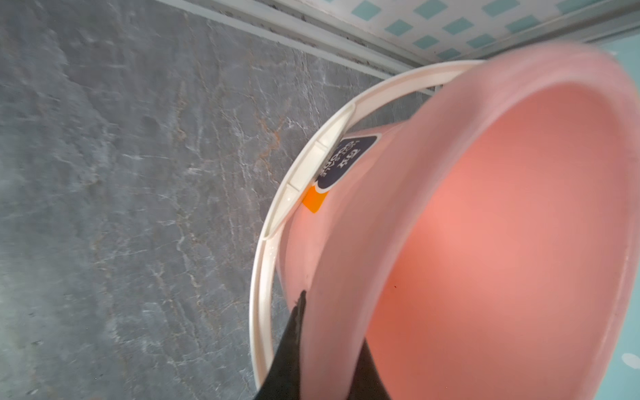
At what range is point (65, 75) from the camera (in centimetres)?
15.7

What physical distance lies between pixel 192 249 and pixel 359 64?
26.6 centimetres

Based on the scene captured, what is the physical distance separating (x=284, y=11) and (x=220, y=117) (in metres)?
0.14

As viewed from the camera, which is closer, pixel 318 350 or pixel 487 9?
pixel 318 350

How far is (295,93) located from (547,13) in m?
0.33

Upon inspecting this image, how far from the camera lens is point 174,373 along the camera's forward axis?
0.22 meters

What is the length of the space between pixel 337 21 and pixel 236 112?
18.6 centimetres

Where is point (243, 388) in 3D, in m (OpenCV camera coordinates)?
(-0.082, 0.190, 0.252)

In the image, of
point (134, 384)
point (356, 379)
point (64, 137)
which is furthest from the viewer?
point (134, 384)

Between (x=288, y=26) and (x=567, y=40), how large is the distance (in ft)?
1.14

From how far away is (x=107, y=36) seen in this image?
6.45 inches

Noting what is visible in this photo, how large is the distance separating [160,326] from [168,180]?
0.12m

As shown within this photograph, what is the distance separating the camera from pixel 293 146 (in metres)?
0.24

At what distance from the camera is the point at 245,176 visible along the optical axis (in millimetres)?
223

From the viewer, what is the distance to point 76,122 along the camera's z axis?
16.3 cm

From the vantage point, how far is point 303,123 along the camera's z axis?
24.5 centimetres

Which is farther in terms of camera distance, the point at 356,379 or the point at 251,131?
the point at 251,131

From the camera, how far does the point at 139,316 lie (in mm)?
197

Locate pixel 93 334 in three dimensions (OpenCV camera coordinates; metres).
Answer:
(-0.178, 0.099, 0.184)

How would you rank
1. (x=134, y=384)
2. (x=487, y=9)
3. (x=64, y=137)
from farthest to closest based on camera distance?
(x=487, y=9) → (x=134, y=384) → (x=64, y=137)

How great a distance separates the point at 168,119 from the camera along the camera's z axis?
0.617 feet

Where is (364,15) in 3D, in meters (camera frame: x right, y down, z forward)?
(0.058, -0.224, 0.287)

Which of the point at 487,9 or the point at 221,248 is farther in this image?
the point at 487,9
